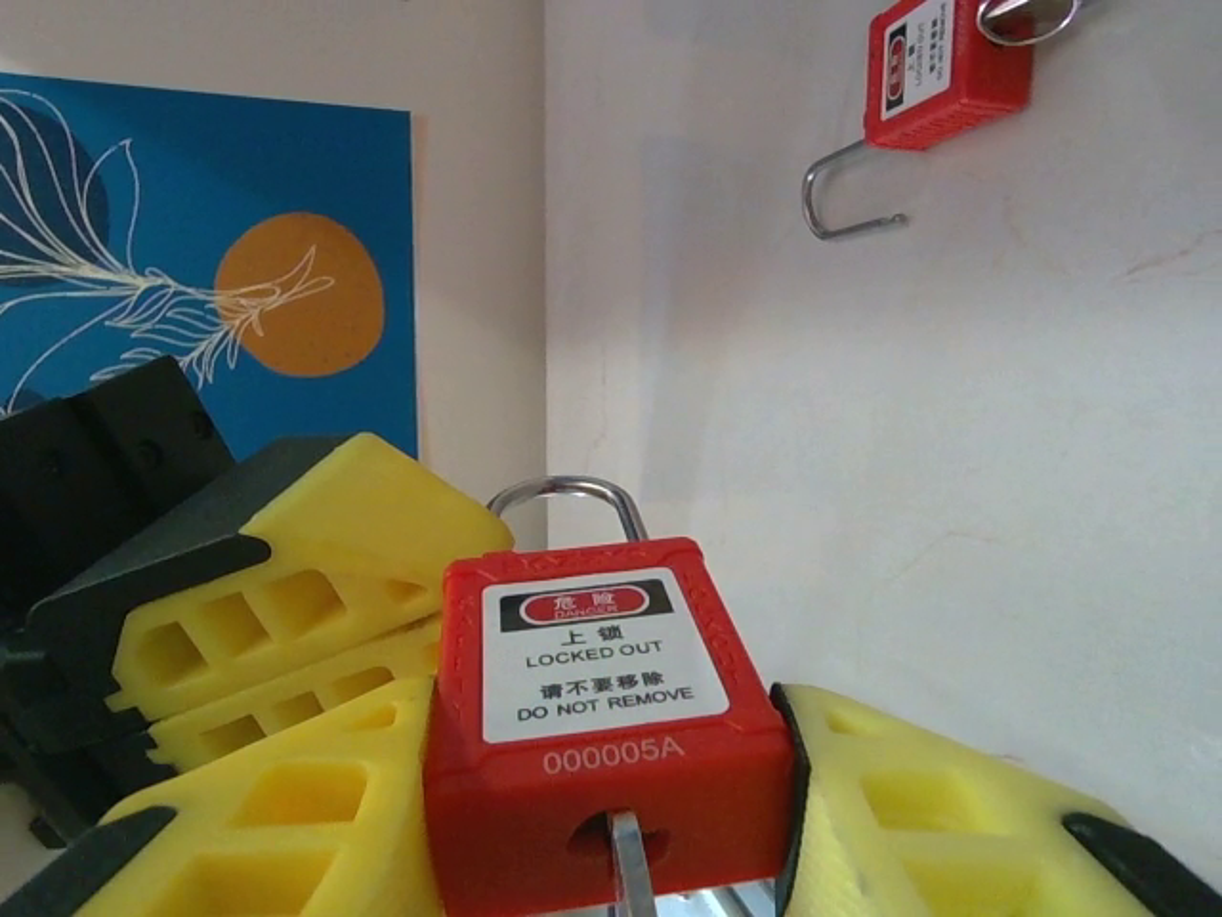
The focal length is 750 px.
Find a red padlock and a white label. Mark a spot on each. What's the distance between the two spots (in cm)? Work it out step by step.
Red padlock: at (600, 692), depth ≈ 8.4 cm
White label: at (587, 654), depth ≈ 8.9 cm
Offset across the image ≈ 0.3 cm
Depth offset = 8.9 − 8.4 = 0.5 cm
Total distance = √(offset across the image² + depth offset²) = √(0.3² + 0.5²) = 0.6 cm
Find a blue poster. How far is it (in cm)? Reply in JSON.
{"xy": [226, 234], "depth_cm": 71.9}
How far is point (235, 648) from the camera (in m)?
0.119
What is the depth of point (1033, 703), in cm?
20.3
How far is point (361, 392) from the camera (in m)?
0.770
